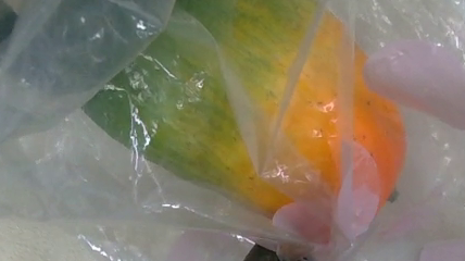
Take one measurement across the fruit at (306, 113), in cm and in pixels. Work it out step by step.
Real span ≈ 8.7 cm
Opposite edges: (147, 47), (404, 154)
Span in pixels = √((404 − 147)² + (154 − 47)²) = 278 px
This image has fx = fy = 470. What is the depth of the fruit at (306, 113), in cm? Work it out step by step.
Depth = focal length × real span / span in pixels = 470 × 8.7 / 278 = 14.7 cm
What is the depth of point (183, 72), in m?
0.144
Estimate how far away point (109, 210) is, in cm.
16.6
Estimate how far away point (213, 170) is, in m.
0.139
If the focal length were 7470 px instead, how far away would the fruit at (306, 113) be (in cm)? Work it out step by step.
Depth = focal length × real span / span in pixels = 7470 × 8.7 / 278 = 233.8 cm
